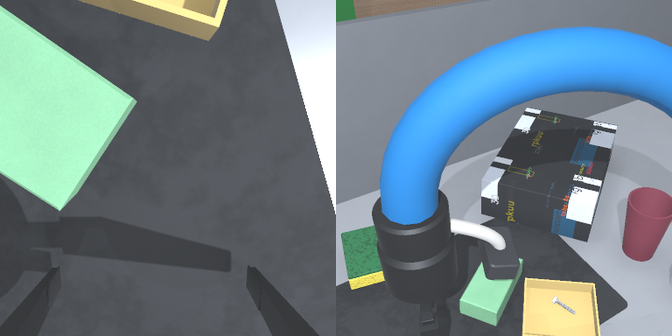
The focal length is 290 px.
Query: What is the depth value of the block at column 6, row 93 (m)?
Result: 0.100
Query: Say the depth of the spot at column 175, row 260. (Unit: m)
Result: 0.148
Query: How far from the camera would you say the spot at column 135, row 67 is (m)?
Result: 0.130
Query: How far from the camera would you say the spot at column 56, row 231 is (m)?
Result: 0.142
